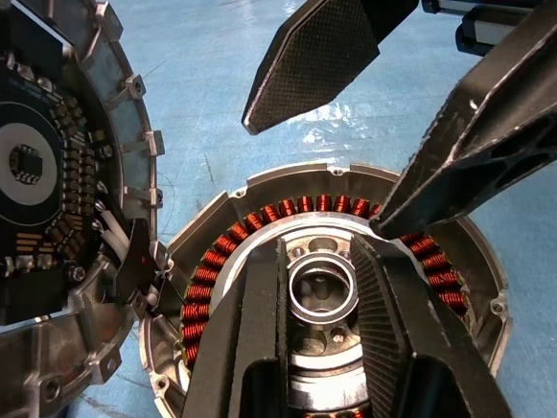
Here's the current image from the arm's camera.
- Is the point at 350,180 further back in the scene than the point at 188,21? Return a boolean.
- False
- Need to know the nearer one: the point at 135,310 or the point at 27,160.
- The point at 27,160
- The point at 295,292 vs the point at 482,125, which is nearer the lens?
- The point at 482,125
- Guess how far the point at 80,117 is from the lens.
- About 8.9 centimetres
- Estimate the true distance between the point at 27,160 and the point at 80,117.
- About 1.9 centimetres
